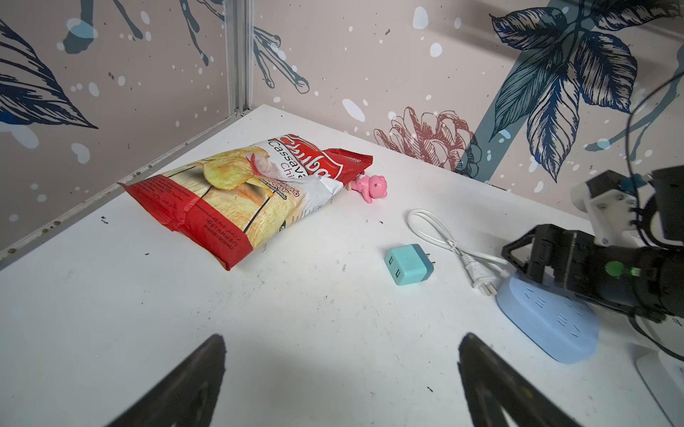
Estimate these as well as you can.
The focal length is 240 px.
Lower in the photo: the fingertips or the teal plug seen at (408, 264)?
the fingertips
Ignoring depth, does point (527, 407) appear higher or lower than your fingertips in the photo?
lower
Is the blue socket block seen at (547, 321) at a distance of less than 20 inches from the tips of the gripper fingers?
yes
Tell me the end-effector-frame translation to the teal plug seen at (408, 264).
3.4 inches right, 3.9 inches down, 6.7 inches forward
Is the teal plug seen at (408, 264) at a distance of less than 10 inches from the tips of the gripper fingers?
yes
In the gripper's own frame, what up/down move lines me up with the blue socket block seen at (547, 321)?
5.5 inches down
